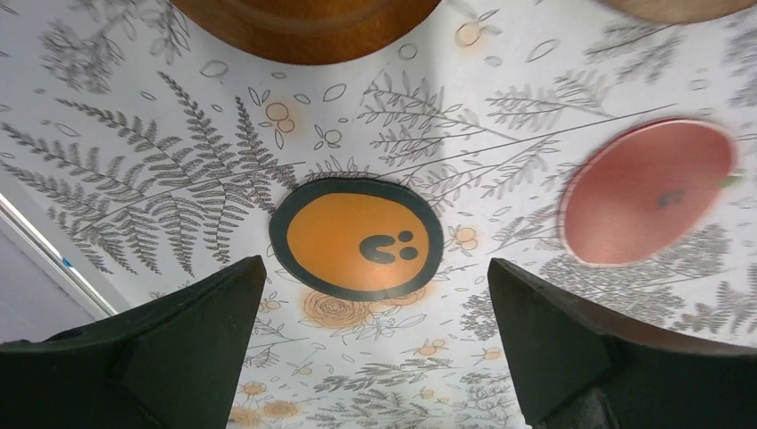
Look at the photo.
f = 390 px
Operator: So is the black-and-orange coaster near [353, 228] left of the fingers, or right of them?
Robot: Left.
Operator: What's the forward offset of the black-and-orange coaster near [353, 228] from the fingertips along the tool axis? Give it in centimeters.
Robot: Approximately 3.8cm.
